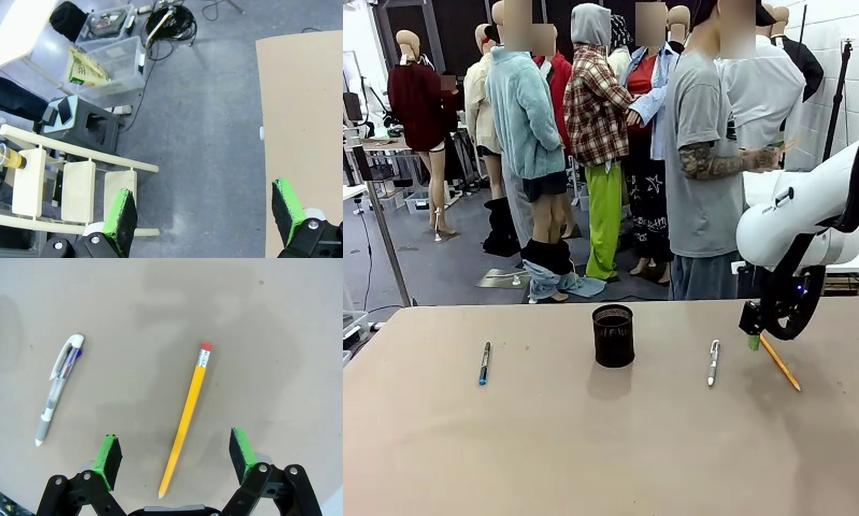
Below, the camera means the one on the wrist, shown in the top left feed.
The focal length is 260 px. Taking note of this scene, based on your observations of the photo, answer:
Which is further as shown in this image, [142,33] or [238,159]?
[142,33]

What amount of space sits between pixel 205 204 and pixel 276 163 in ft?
3.185

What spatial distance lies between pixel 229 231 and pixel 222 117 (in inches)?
25.51

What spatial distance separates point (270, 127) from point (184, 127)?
1099 mm

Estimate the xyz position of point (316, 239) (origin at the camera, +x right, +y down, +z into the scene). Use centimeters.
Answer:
(5.4, 4.2, 7.9)

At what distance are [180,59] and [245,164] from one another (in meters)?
0.876

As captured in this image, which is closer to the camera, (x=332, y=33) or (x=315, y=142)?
(x=315, y=142)

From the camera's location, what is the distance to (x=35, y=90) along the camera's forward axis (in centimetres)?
245.1

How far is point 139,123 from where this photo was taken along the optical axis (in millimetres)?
1701

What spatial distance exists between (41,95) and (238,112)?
1.970 metres

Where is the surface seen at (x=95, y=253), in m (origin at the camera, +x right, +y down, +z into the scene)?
(-0.031, 0.049, 0.091)

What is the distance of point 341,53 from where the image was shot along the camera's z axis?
1.423 ft

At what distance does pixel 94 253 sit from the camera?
91 mm

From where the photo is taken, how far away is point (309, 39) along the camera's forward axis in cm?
47.5

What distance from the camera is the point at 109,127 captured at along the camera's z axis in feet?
5.358

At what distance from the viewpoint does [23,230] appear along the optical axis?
1606mm

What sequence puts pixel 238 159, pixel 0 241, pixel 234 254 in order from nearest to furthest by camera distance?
pixel 234 254, pixel 238 159, pixel 0 241

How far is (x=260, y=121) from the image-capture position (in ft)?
4.478

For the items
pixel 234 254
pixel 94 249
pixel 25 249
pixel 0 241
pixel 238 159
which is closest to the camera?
pixel 94 249

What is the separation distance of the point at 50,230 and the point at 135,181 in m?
0.541

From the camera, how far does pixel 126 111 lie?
1751 mm

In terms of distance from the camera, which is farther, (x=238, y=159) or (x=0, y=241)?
(x=0, y=241)

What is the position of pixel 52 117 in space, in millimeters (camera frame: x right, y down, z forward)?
(-703, -62, 1401)
